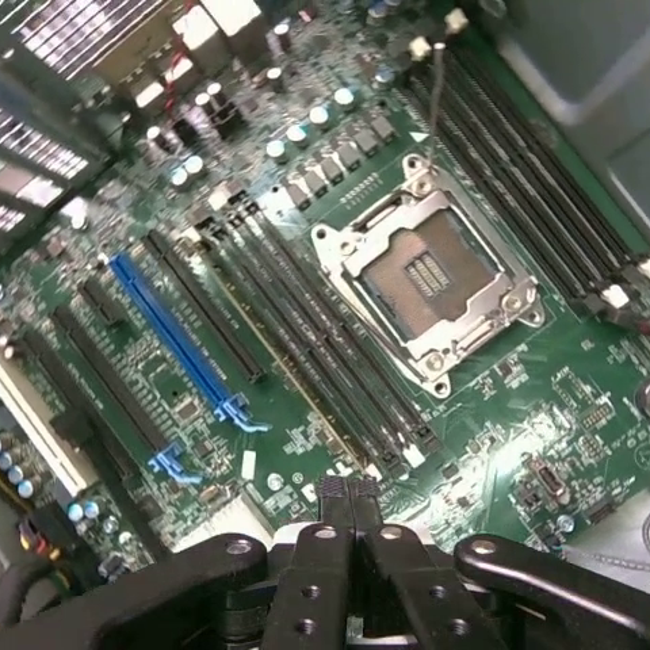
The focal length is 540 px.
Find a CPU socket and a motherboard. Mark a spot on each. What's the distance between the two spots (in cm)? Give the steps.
CPU socket: at (421, 264), depth ≈ 25.9 cm
Motherboard: at (352, 264), depth ≈ 25.8 cm
Gap in the image plane ≈ 3.4 cm
Depth gap = 25.9 - 25.8 = 0.1 cm
Straight-line distance = √(gap in the image plane² + depth gap²) = √(3.4² + 0.1²) = 3.4 cm
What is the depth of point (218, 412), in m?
0.253
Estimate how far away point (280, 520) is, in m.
0.267
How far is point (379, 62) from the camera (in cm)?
26.2
